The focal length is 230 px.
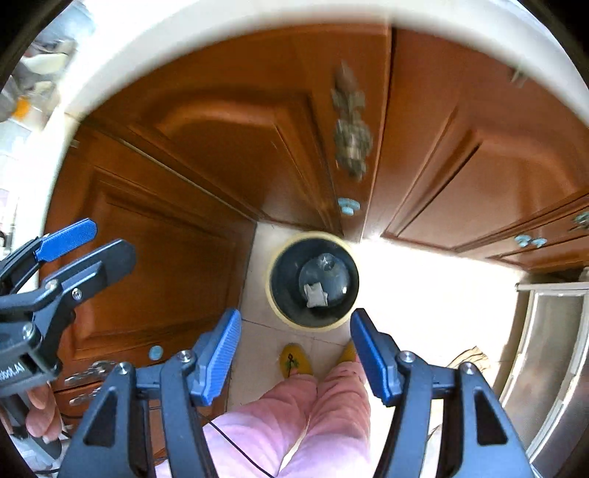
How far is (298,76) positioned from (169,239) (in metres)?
0.405

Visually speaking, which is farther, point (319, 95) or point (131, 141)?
point (131, 141)

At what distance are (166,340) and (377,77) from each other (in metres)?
0.568

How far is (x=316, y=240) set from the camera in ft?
2.003

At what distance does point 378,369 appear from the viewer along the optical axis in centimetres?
7.3

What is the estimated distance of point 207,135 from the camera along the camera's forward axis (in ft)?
0.742

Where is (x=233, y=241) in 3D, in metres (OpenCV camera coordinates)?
(-0.186, -0.035, 0.665)

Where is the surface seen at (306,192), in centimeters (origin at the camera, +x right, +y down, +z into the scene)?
(1.9, -10.1, 37.4)

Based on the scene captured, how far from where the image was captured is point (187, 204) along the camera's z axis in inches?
17.32

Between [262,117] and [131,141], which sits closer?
[262,117]

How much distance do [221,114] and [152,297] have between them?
0.373m

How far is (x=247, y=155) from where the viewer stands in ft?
0.882

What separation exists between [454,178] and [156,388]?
0.311m

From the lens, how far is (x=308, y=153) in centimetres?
23.3

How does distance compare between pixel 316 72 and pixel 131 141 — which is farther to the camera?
pixel 131 141

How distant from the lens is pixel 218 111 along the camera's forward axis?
0.566 ft

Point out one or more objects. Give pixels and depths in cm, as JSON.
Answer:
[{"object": "wooden cabinets", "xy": [206, 147], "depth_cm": 26.3}]

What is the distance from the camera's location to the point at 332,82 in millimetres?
116
